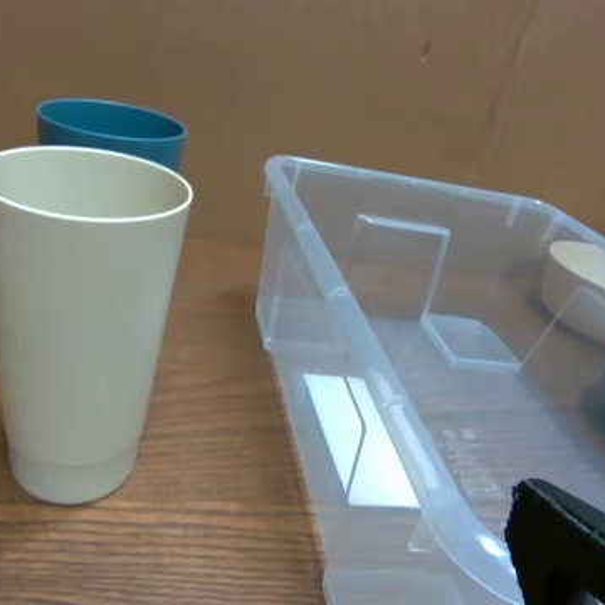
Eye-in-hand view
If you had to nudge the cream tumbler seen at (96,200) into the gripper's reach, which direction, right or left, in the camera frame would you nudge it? Right
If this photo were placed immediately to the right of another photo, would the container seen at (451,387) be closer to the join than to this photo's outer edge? No
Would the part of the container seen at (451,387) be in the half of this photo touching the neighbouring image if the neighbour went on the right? Yes
